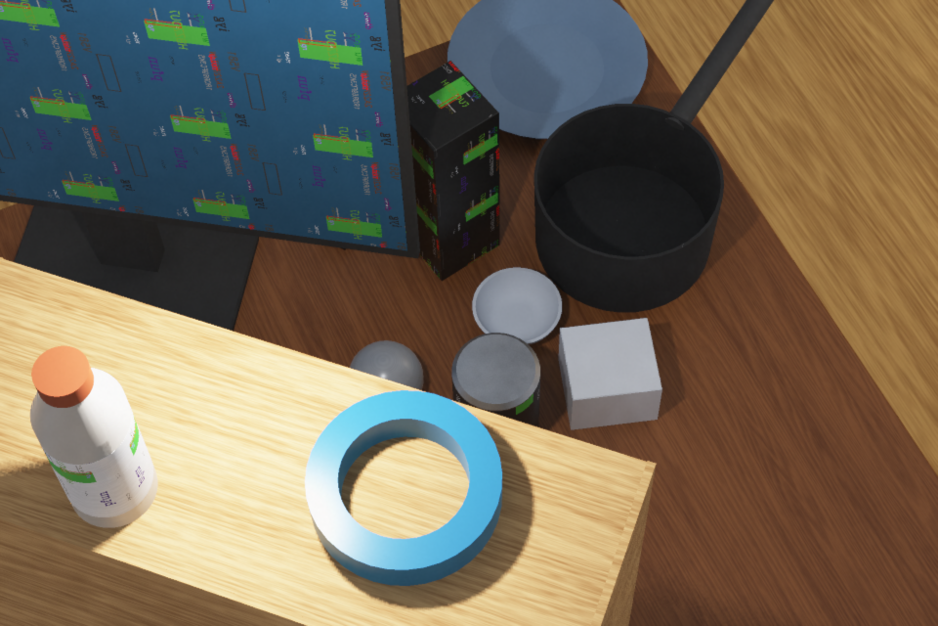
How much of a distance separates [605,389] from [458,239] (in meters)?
0.202

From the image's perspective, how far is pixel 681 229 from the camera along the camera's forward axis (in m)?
1.642

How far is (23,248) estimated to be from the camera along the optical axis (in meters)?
1.638

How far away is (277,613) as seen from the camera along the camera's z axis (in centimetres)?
98.8

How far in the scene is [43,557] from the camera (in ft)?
3.460

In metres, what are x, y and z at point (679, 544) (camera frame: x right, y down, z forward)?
(0.179, 0.197, 1.485)

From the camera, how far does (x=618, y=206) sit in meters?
1.656

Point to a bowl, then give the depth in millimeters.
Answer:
(517, 304), 1604 millimeters

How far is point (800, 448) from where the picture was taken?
60.18 inches

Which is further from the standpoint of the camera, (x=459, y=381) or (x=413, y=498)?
(x=459, y=381)

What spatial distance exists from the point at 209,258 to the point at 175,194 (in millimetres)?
156

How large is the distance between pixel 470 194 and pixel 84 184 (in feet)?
1.092

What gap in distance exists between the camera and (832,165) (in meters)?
2.551

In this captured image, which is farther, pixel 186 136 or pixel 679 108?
pixel 679 108

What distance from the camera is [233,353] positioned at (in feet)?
3.523

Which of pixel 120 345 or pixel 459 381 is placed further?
pixel 459 381

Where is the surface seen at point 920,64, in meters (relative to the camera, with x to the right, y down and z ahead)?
(0.685, -0.377, 2.643)

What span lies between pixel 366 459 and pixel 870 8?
1.883 m
